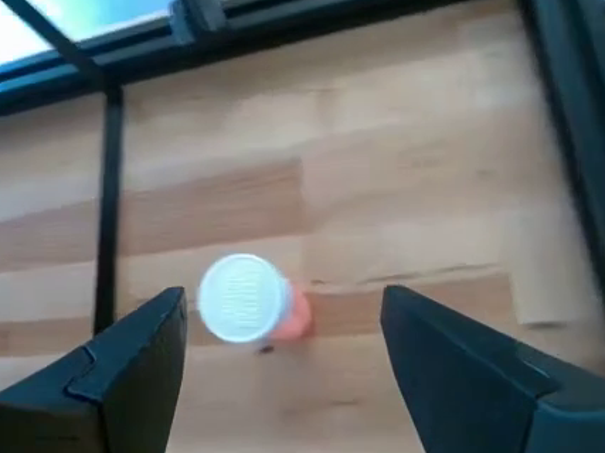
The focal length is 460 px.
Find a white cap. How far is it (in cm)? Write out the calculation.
Position in the image: (244, 290)
Edges: (210, 330), (273, 267)
Size in pixels = √((273 - 210)² + (330 - 267)²) = 89 px
Physical size ≈ 2.7 cm
Distance = focal length · physical size / size in pixels = 460 · 2.7 / 89 = 14.0 cm
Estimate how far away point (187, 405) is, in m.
0.198
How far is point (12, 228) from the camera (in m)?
0.252
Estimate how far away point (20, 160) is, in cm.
26.4
